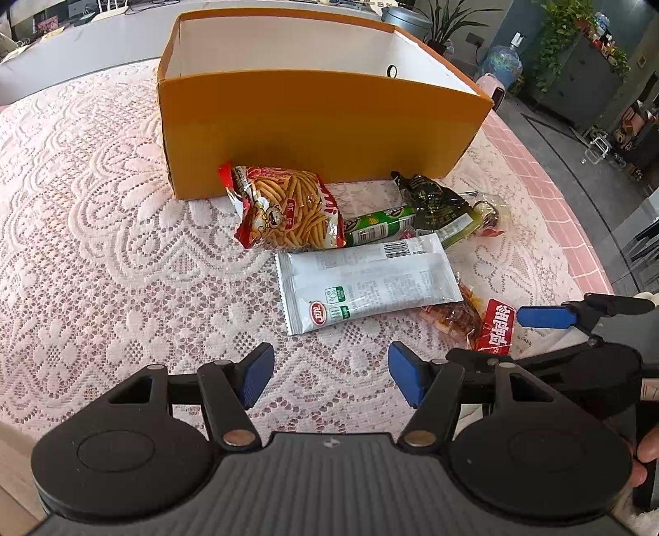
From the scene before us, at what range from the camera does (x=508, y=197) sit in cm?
35.8

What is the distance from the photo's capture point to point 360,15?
3.971 feet

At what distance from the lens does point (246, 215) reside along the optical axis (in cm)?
18.8

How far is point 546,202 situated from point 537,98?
251.2 cm

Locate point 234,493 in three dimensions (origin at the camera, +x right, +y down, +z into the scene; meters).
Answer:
(-0.018, 0.041, 0.046)

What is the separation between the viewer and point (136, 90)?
1.020ft

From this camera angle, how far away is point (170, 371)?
17.4 centimetres

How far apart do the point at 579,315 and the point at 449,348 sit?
4.34 inches

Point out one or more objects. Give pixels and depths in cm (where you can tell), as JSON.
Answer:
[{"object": "red spicy-strip pack", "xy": [496, 325], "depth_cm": 23.9}, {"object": "green tube pack", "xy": [379, 225], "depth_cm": 24.4}, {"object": "pink lace tablecloth", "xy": [103, 255]}, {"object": "red stick-snack bag", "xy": [288, 210], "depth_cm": 20.4}, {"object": "long white packet", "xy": [367, 284], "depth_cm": 22.4}, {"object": "open orange box", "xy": [321, 119], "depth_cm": 21.2}]

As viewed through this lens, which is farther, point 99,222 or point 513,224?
point 513,224

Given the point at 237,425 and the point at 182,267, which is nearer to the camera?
the point at 237,425

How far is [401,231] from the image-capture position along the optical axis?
0.845 feet

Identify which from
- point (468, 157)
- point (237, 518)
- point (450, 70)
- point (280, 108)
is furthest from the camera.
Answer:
point (468, 157)

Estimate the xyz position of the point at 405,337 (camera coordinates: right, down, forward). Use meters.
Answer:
(0.057, 0.047, 0.227)

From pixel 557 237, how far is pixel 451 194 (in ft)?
0.73

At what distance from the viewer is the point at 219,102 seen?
0.558 feet

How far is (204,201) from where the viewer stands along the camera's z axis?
0.24 m

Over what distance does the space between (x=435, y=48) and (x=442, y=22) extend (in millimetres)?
210
